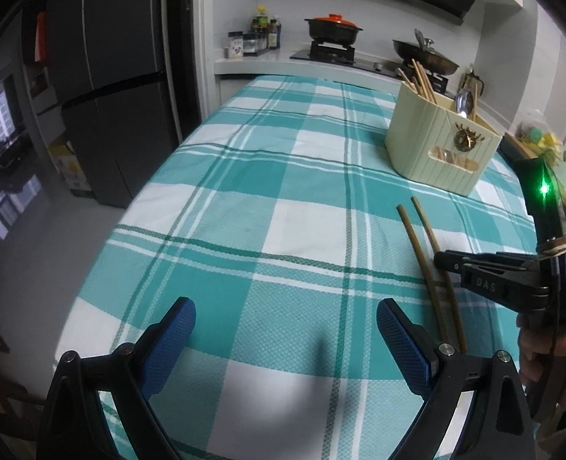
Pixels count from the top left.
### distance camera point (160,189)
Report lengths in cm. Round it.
26 centimeters.

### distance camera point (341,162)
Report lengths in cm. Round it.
32 centimeters.

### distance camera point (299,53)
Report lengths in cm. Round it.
76 centimeters.

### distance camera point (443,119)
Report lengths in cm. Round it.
22 centimeters.

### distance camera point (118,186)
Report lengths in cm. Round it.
108 centimeters.

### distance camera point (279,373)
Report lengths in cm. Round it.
14 centimeters.

